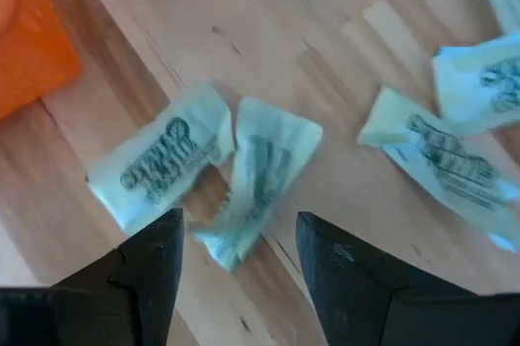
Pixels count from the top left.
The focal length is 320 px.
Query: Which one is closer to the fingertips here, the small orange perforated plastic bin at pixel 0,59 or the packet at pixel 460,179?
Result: packet
